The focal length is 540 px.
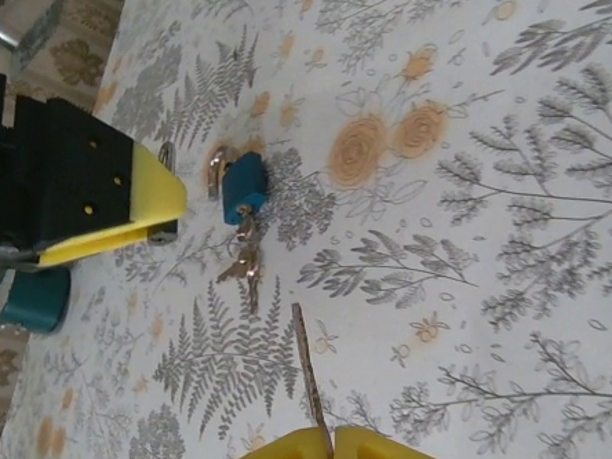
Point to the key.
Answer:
(306,371)

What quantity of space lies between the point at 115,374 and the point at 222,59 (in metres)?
0.273

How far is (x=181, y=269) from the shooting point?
1.318 feet

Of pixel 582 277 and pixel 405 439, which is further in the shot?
pixel 405 439

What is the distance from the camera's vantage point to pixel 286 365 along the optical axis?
0.284 metres

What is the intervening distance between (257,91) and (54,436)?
0.372 metres

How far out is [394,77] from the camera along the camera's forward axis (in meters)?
0.285

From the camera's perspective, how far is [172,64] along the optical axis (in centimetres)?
53.6

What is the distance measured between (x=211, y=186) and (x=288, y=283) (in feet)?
0.414

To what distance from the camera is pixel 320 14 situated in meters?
0.359

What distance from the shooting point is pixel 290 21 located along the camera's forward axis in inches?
15.20

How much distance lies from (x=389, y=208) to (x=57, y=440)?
41.0cm

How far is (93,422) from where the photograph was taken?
445mm

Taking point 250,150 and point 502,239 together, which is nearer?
point 502,239

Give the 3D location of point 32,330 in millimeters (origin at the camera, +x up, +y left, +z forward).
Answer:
(-105, 285, 562)

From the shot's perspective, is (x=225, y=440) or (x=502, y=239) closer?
(x=502, y=239)

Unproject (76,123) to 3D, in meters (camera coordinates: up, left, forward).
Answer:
(0.042, 0.091, 0.218)

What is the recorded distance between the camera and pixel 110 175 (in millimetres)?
221
